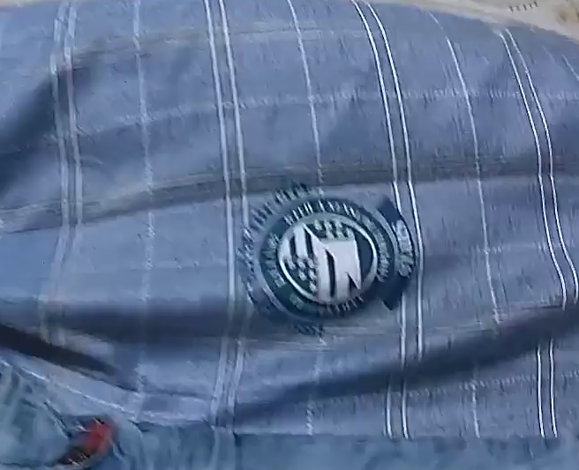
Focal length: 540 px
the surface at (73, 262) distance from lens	46cm
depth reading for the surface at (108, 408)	43cm
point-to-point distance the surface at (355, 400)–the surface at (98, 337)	23cm
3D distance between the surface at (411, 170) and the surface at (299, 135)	11cm
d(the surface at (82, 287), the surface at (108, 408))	11cm
